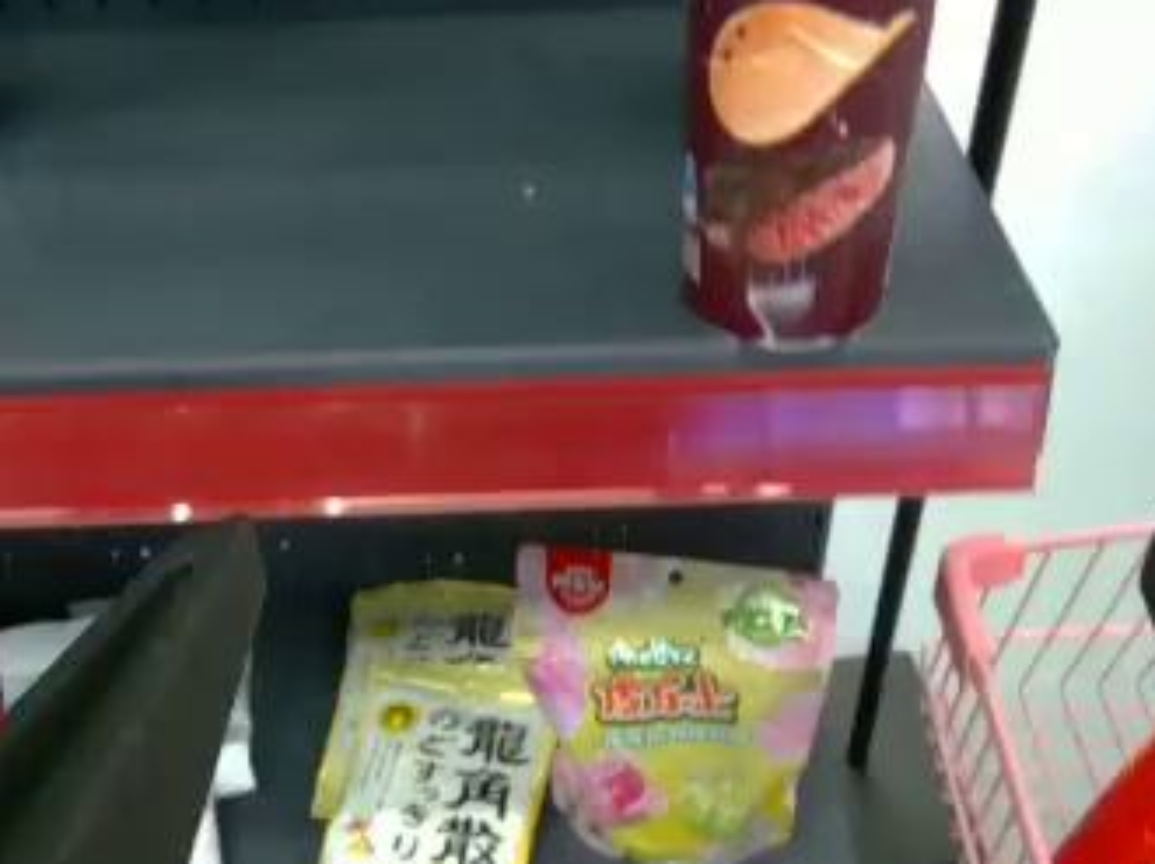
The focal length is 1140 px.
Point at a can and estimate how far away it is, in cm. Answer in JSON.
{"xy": [810, 33], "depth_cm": 27.8}
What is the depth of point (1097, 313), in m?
2.13
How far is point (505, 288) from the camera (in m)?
0.38
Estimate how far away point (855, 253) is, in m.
0.32
